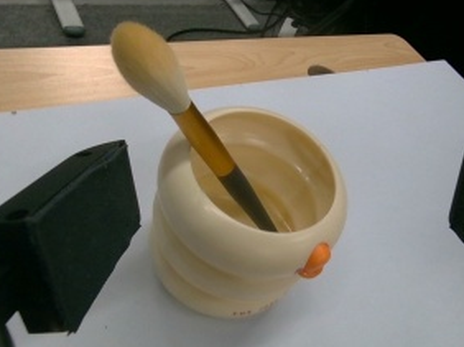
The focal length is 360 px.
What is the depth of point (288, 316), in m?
0.246
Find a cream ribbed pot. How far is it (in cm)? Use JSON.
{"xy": [249, 234], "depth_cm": 16.0}
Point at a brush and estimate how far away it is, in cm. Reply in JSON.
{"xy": [190, 119], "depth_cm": 14.5}
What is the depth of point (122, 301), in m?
0.215
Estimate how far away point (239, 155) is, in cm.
22.3
